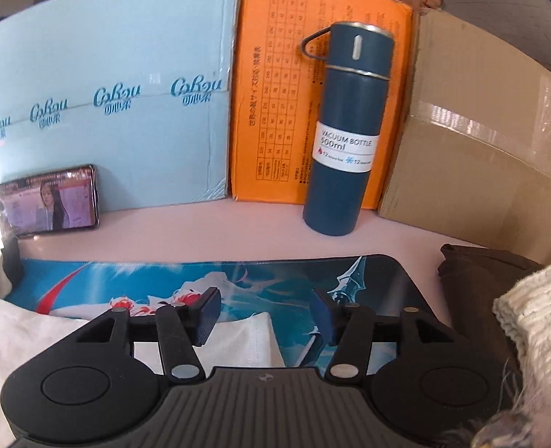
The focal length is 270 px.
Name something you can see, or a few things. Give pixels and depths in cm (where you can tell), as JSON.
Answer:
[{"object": "garment", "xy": [38, 335]}, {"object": "orange box", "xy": [273, 96], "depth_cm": 27.7}, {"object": "blue vacuum bottle", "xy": [346, 132], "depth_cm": 23.8}, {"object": "cardboard box", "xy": [483, 150], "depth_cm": 24.8}, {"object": "phone", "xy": [49, 201], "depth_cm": 23.5}]

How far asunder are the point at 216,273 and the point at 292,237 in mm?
96

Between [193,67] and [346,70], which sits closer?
[346,70]

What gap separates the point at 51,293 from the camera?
175 millimetres

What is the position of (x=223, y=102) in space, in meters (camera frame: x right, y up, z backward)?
(-0.056, 0.134, -0.273)

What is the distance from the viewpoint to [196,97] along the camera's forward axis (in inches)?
10.24

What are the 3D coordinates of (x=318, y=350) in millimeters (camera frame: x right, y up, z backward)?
(31, -89, -174)

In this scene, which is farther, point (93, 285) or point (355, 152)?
point (355, 152)

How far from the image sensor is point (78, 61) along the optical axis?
187mm

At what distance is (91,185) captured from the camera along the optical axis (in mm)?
251

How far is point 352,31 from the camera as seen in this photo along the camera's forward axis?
0.185 meters

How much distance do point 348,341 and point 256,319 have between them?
0.130m

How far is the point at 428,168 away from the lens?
284 mm

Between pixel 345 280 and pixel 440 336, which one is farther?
pixel 345 280

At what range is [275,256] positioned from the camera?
0.260 m

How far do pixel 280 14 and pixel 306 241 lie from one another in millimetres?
252

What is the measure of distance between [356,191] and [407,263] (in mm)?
96

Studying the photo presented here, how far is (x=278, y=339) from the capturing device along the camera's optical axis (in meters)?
0.180
